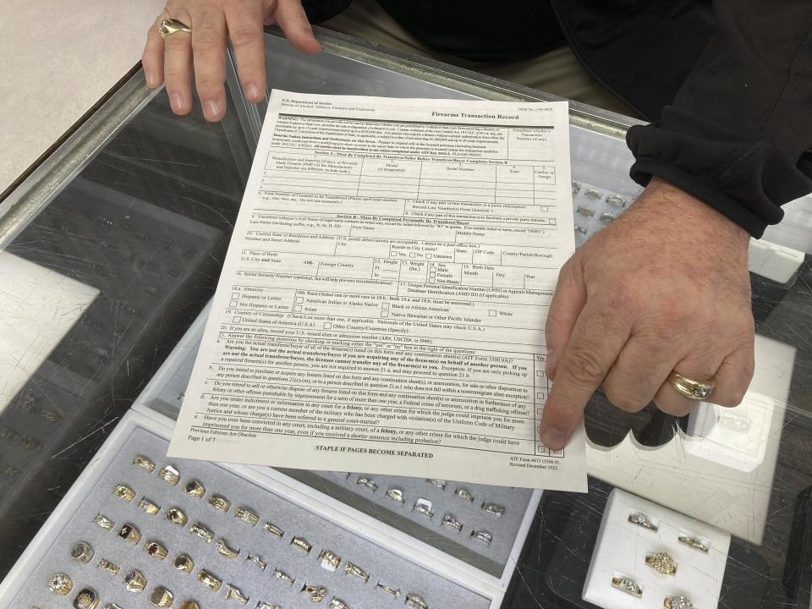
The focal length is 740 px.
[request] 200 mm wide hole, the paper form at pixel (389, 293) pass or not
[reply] no
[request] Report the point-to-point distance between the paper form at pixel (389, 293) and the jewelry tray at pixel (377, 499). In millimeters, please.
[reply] 124 mm
